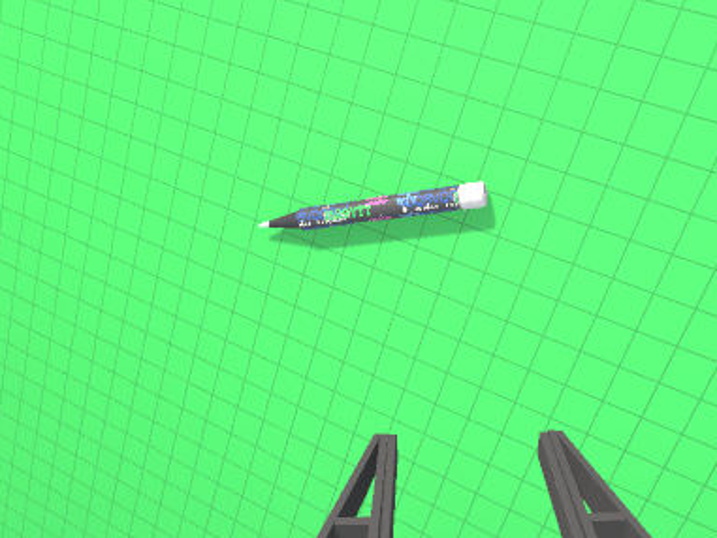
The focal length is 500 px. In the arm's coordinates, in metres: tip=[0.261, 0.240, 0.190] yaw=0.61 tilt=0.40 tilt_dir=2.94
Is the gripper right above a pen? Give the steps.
Pen: pixel (384, 207)
Where the gripper would land: (509, 355)
Gap right in the picture ≈ -0.053 m
Gap up in the picture ≈ 0.067 m
Picture right, in the arm's axes = (cos(yaw), sin(yaw)) = (cos(0.61), sin(0.61)) = (0.820, 0.573)
Picture up, in the arm's axes = (-sin(yaw), cos(yaw)) = (-0.573, 0.820)
Move = gap right × picture right + gap up × picture up = -0.053 × (0.820, 0.573) + 0.067 × (-0.573, 0.820) = (-0.082, 0.025) m
New position = tip + move = (0.261, 0.240) + (-0.082, 0.025) = (0.179, 0.265) m
Length of the move = √((-0.082)² + 0.025²) = 0.086 m
Lined up (within 0.02 m)? 0.086 ≥ 0.02, so no
